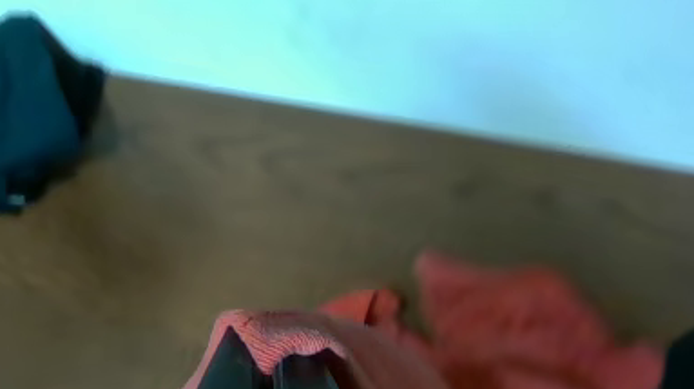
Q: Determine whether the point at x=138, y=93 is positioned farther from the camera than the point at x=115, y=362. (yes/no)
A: yes
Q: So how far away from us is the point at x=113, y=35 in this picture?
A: 78.0 cm
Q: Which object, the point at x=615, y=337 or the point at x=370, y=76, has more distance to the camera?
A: the point at x=370, y=76
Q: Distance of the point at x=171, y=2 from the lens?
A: 71.0 cm
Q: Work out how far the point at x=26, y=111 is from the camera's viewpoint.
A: 68.7 cm
